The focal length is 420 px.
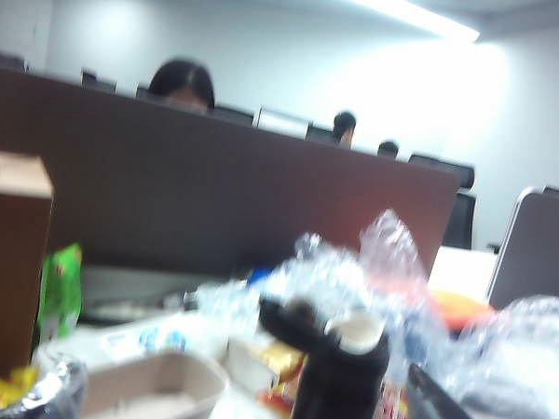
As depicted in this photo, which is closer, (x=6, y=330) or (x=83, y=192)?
(x=6, y=330)

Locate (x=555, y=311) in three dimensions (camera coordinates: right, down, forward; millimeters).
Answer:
(377, 139, 577)

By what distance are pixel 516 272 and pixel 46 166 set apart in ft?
3.478

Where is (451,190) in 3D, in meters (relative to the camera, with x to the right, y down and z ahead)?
(0.386, -0.043, 0.951)

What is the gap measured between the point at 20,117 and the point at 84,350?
0.363m

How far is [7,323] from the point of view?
0.428 meters

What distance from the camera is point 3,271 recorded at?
0.414 meters

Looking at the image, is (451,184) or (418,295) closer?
(418,295)

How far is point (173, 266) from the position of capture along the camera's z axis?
0.778 metres

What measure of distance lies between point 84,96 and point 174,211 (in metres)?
0.233

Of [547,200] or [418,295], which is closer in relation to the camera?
[418,295]

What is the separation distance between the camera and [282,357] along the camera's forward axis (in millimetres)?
564

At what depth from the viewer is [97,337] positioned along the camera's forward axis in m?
0.557

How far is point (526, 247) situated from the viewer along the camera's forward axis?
104.4 centimetres

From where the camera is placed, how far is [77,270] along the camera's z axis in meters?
0.600

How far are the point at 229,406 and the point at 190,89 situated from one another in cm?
103.8

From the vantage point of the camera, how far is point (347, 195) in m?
0.858
